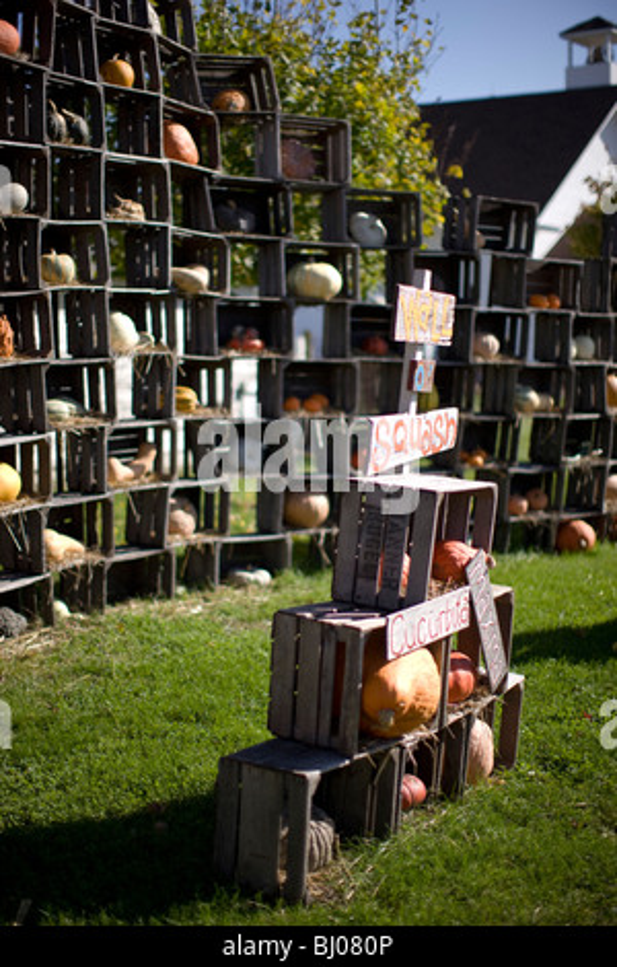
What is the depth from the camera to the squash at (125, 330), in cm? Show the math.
Edge pixels: (120, 311), (120, 354)
Physical size across the line of sight ≈ 31.0 cm
Size in pixels = 354 - 311 = 43 px
Focal length ≈ 960 px
Distance from the camera = focal length × physical size / size in pixels = 960 × 31.0 / 43 = 692.1 cm
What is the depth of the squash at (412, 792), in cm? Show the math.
Edge pixels: (408, 774), (408, 811)
Physical size across the line of sight ≈ 16.3 cm
Size in pixels = 811 - 774 = 37 px
Distance from the camera = focal length × physical size / size in pixels = 960 × 16.3 / 37 = 422.9 cm
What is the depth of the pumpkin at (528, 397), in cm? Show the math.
Edge pixels: (527, 386), (527, 414)
Physical size across the line of sight ≈ 27.5 cm
Size in pixels = 414 - 386 = 28 px
Distance from the camera = focal length × physical size / size in pixels = 960 × 27.5 / 28 = 942.9 cm
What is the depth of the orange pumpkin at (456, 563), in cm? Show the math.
Edge pixels: (433, 553), (476, 553)
Physical size across the line of sight ≈ 19.4 cm
Size in pixels = 476 - 433 = 43 px
Distance from the camera = focal length × physical size / size in pixels = 960 × 19.4 / 43 = 433.1 cm
